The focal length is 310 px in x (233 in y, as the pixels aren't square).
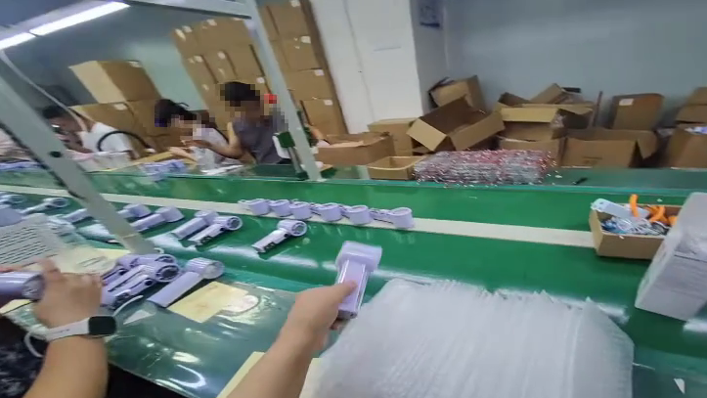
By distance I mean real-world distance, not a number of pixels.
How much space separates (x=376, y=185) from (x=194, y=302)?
2.823ft

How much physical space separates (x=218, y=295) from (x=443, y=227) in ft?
1.869

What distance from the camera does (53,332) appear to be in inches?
20.78

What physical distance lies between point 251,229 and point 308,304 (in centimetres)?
82.1

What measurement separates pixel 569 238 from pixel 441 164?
0.646 meters

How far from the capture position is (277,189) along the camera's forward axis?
6.002ft

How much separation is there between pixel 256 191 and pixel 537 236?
1667mm

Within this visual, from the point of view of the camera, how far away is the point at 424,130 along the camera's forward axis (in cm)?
298.0

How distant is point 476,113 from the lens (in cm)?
285.4

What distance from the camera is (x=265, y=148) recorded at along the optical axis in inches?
91.16

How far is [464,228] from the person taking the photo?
2.550 feet

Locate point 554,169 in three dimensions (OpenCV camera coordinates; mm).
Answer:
(756, -155, 1066)

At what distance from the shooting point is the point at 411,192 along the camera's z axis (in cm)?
124.6

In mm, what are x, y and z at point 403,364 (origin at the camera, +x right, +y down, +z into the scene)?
(54, 248, 315)

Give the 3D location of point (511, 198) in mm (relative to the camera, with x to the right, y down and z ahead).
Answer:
(587, -7, 1070)

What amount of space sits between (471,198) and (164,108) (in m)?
2.223

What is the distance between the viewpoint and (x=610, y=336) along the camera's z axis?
12.29 inches

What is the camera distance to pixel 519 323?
324mm
